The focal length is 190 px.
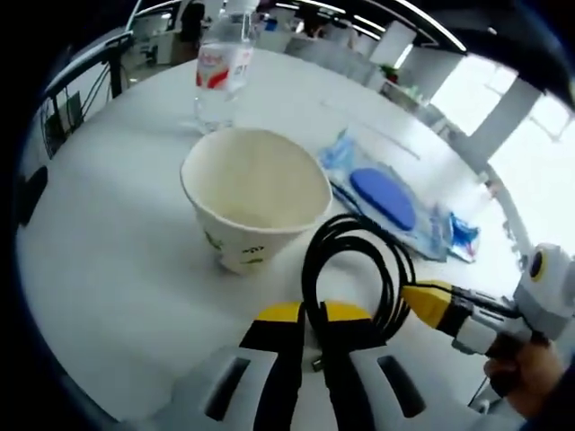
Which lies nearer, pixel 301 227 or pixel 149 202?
pixel 301 227

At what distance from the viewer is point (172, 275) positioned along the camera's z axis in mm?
111

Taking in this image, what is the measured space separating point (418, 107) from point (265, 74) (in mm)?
2856

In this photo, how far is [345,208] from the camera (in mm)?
209

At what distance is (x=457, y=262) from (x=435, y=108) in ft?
9.622

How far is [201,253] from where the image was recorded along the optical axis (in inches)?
5.09

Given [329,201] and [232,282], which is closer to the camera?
[329,201]

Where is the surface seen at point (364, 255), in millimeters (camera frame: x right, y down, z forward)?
(59, 35, 184)

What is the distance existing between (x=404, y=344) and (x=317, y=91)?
551 mm

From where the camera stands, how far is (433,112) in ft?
6.674

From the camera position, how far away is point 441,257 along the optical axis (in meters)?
0.199

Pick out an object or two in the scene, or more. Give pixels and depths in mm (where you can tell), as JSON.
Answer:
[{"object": "white tabletop", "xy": [108, 260]}, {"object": "coiled black cable", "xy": [355, 269]}, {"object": "small blue wrapper", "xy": [463, 241], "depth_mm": 277}, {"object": "paper cup", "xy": [253, 196], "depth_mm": 126}, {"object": "clear water bottle", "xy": [224, 71]}]

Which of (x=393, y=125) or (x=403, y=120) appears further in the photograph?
(x=403, y=120)

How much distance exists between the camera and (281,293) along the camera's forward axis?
0.449 ft

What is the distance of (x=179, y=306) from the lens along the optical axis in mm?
102

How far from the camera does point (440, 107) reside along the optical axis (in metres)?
2.610

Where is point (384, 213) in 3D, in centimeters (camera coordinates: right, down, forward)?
(9.6, -0.9, 22.2)

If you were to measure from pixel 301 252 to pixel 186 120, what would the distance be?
236 mm
